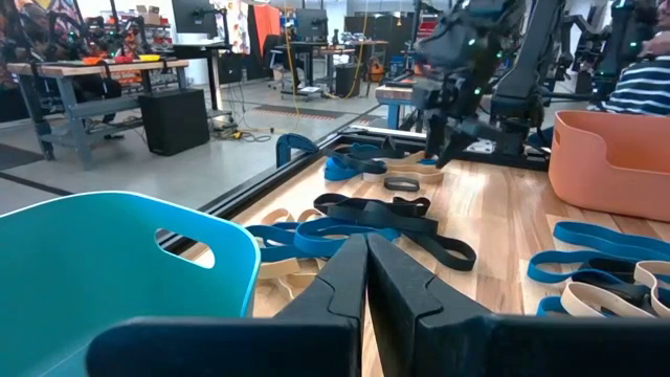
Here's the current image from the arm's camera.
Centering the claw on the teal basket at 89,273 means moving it 21 cm left and 10 cm down.
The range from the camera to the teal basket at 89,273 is 27 cm.
